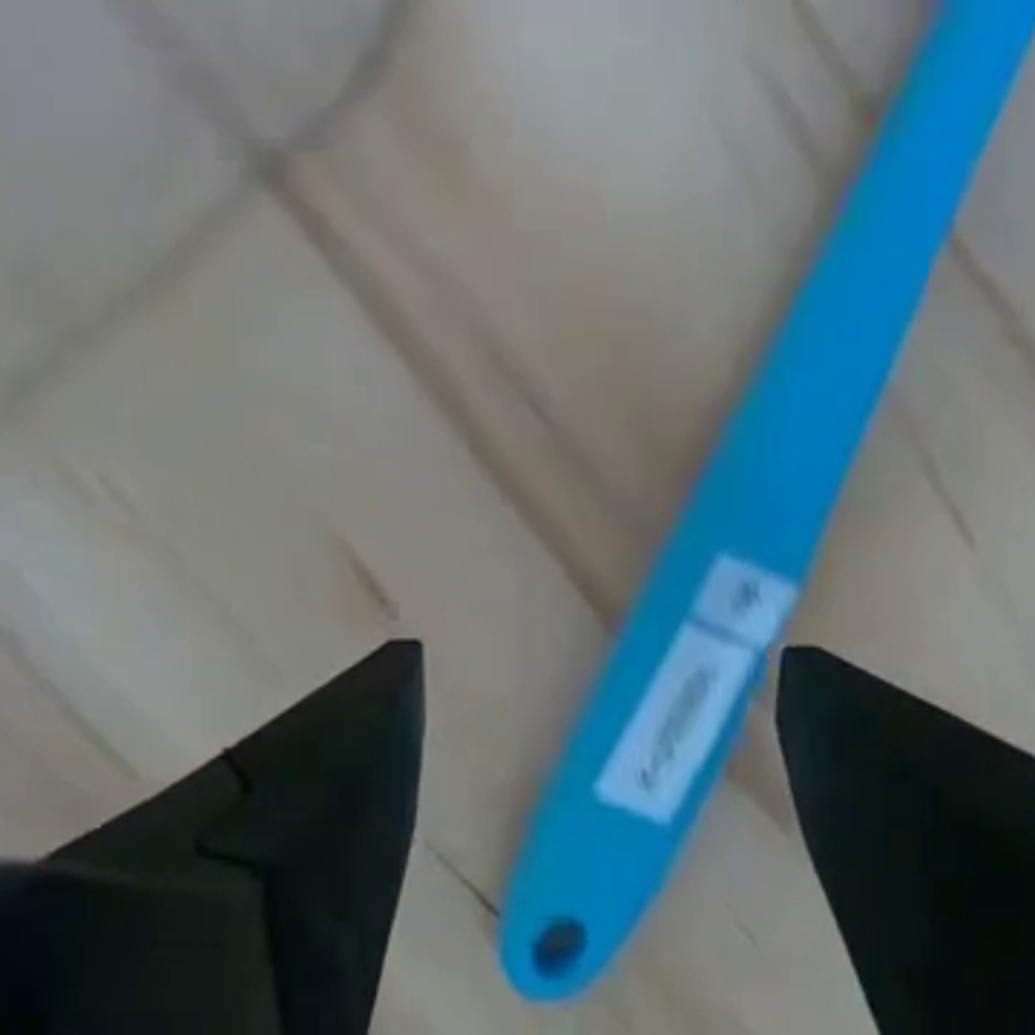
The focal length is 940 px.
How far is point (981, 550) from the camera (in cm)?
14.1
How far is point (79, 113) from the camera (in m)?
0.13
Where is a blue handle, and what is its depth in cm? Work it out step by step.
Location: (665, 714)
Endpoints: (711, 463), (826, 517)
Apparent size = √((826 − 711)² + (517 − 463)²) = 127 px
Real size ≈ 1.7 cm
Distance from the camera = focal length × real size / apparent size = 940 × 1.7 / 127 = 12.6 cm
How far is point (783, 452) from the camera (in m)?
0.12
